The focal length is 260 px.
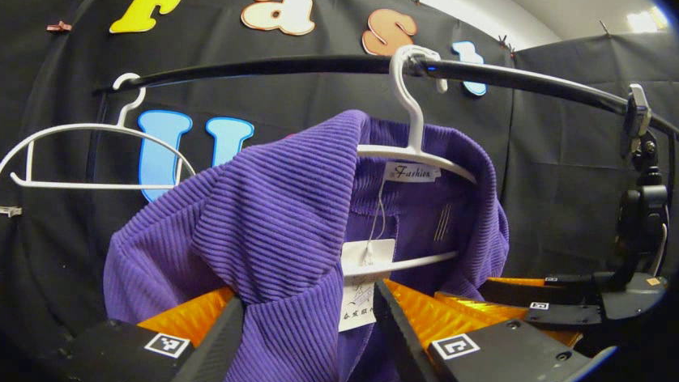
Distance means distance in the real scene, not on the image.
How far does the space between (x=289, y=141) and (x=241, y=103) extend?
555 mm

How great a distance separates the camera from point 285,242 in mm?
123

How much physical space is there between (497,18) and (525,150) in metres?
1.029

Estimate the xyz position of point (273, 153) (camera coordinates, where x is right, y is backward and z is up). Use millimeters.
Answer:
(-35, -134, 23)

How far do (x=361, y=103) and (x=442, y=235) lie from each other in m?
0.578

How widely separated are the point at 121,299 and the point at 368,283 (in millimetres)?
171

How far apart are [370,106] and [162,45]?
0.664 m

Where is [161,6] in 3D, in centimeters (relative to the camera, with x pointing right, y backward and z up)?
(-56.2, -47.1, 65.7)

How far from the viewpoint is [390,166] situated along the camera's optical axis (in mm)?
183

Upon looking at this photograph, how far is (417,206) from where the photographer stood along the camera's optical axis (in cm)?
20.8

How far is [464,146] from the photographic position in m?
0.199

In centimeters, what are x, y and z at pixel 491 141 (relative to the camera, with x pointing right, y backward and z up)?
(57.4, -83.6, 19.2)

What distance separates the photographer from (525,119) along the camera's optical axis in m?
0.825

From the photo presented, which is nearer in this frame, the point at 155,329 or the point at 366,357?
the point at 155,329

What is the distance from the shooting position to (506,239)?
251 millimetres

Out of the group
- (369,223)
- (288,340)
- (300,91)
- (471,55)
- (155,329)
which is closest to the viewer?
(155,329)

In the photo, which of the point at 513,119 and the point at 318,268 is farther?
the point at 513,119

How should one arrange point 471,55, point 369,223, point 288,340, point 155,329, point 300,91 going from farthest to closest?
point 471,55
point 300,91
point 369,223
point 288,340
point 155,329

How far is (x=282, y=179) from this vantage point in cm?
12.9

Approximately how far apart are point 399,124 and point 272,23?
68.7 cm

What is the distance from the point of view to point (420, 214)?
8.29 inches

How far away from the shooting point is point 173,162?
55.2cm

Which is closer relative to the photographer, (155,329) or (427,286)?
(155,329)
